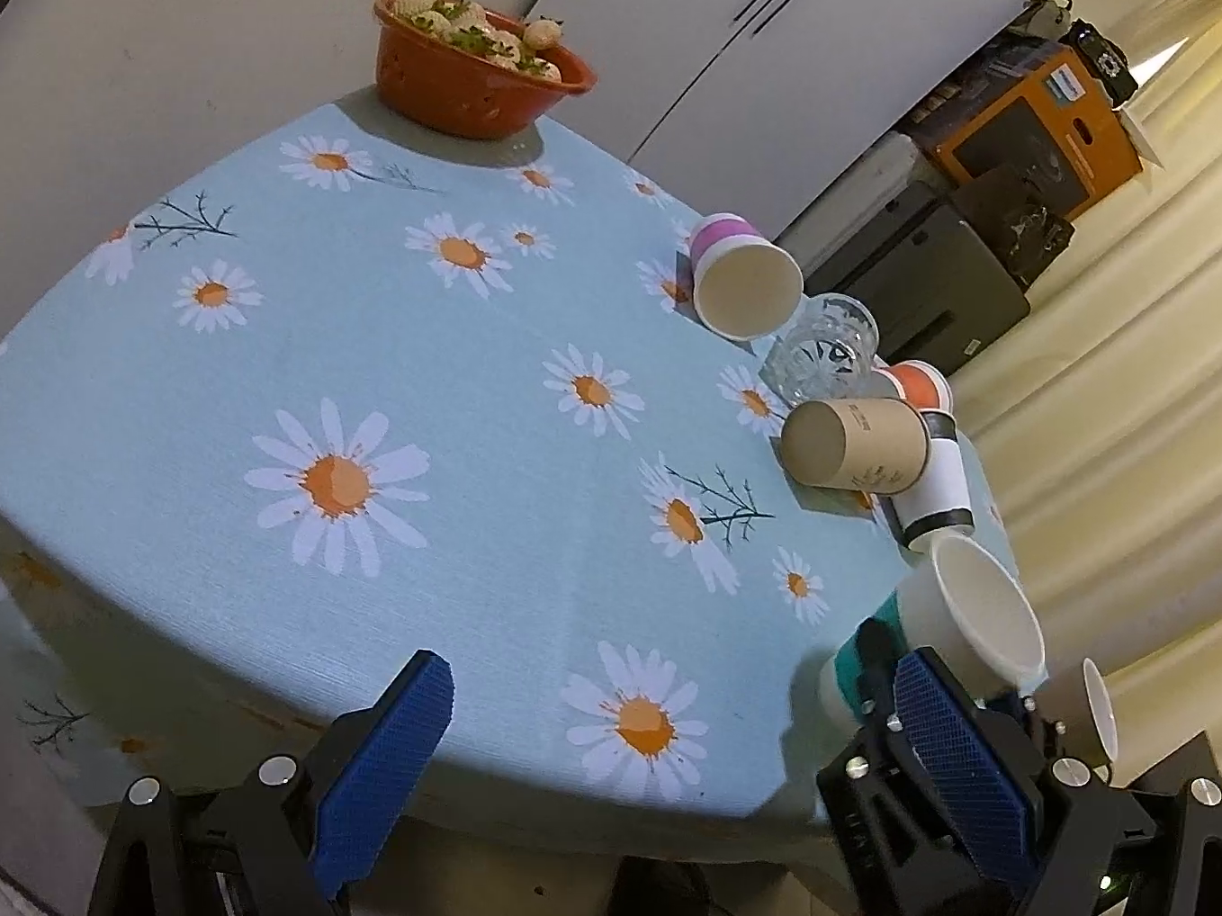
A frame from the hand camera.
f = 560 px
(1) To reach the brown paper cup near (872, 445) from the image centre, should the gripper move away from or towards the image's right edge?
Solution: Towards.
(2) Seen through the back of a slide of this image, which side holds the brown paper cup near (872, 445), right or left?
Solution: Left.
